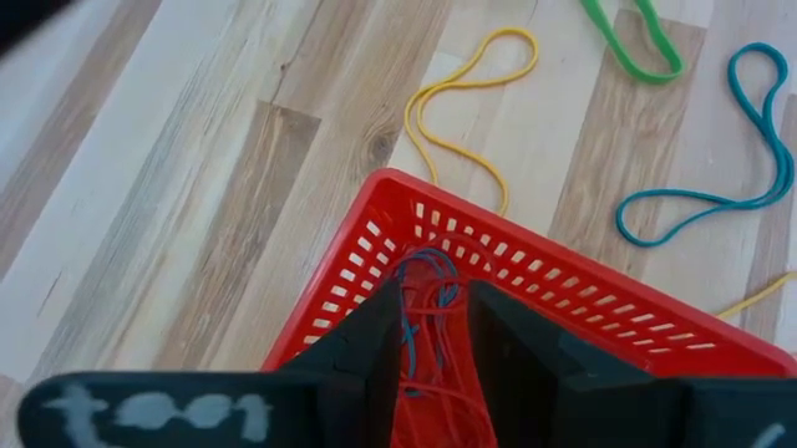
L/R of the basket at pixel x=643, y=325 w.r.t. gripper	Right.
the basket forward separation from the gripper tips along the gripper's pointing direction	35 mm.
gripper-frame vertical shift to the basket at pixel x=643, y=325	Down 32 mm.
